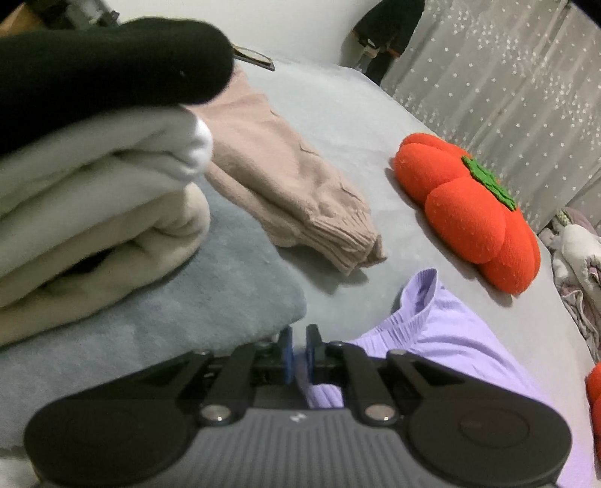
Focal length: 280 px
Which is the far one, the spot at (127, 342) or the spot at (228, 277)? The spot at (228, 277).
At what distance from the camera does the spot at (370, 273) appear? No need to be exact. 27 cm.
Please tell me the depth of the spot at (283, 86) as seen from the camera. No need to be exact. 59 cm.
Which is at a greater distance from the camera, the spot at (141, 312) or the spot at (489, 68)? The spot at (489, 68).
